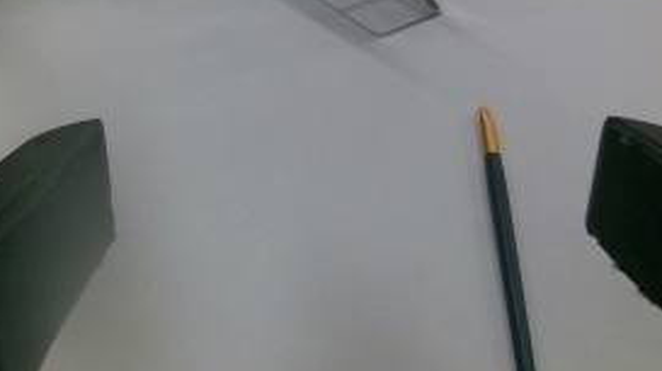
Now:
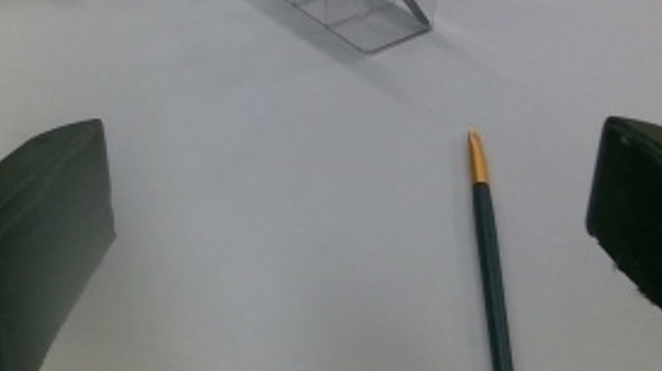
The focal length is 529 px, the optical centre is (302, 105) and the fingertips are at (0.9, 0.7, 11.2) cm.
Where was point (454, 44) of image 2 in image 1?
[463, 28]
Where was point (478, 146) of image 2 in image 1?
[490, 121]
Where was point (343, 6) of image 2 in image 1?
out of view
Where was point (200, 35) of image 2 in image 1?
[216, 20]
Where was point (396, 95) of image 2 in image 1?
[407, 78]
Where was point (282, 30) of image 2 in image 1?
[296, 14]
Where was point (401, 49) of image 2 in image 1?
[412, 32]
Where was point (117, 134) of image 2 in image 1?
[124, 128]
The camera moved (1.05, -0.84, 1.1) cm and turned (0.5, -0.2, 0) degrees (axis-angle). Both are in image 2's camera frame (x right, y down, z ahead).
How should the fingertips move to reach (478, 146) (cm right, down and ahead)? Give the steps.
In image 1: (490, 121)
Lens distortion: small
With the camera's turn undone = (490, 121) rotated by (-0.5, 0.2, 0) degrees = (492, 126)
Parallax in y = 126 − 146 = -20 px
Pixels from centre = 126 − 105 = 21 px
Depth = (focal length × move down − pixels from centre × move ahead) ÷ parallax = (529 × (-0.84) − 21 × 1.1) ÷ (-20) = (-444.36 − 23.1) ÷ (-20) = -467.46 ÷ (-20) = 23.4 cm
Right of the camera = (x − centre x) × depth ÷ focal length = (478 − 302) × 23.4 ÷ 529 = 7.8 cm
Down from the camera = (y − centre y) × depth ÷ focal length = (146 − 105) × 23.4 ÷ 529 = 1.8 cm
From the fingertips = (right, down, depth) − fingertips = (7.8, 1.8, 23.4) − (0.9, 0.7, 11.2) = (6.9, 1.1, 12.2) cm
If I closed now, would that point be between the fingertips? no
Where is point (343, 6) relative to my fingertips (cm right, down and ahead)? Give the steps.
In image 1: out of view, so can't triangulate
Depth ≈ 32.2 cm
Right of the camera = (x − centre x) × depth ÷ focal length = (343 − 302) × 32.2 ÷ 529 = 2.5 cm
Down from the camera = (y − centre y) × depth ÷ focal length = (6 − 105) × 32.2 ÷ 529 = -6.0 cm
From the fingertips = (right, down, depth) − fingertips = (2.5, -6.0, 32.2) − (0.9, 0.7, 11.2) = (1.6, -6.7, 21.0) cm
If I closed now, would that point be between the fingertips? no
